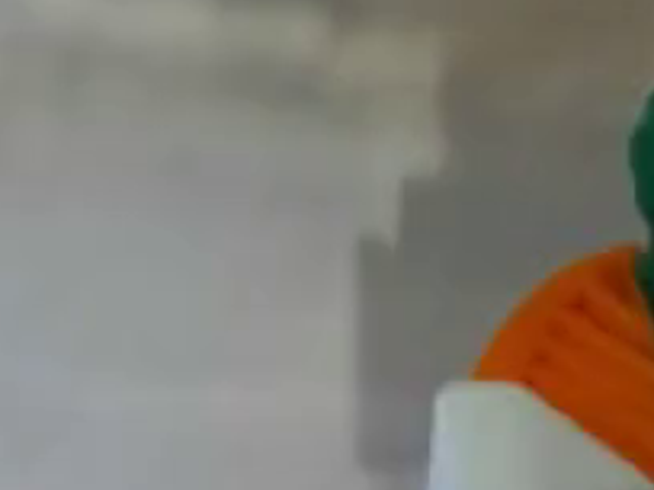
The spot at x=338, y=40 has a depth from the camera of 12.8 in.
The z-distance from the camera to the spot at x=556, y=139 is 12.9 in.
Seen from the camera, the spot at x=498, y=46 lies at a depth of 12.8 in.
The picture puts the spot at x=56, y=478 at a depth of 13.6 in.
